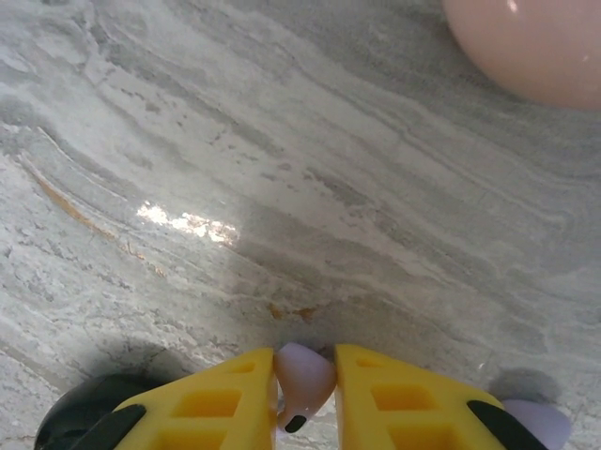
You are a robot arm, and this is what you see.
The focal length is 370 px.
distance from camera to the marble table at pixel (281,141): 7.5 centimeters
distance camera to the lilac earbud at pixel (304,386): 8.5 centimeters
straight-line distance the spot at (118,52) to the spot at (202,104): 1.9 centimeters
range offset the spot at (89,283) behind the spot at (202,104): 2.1 centimeters
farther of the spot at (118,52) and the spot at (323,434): The spot at (323,434)
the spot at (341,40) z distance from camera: 6.7 centimeters
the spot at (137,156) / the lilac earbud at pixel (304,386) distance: 6.5 centimeters
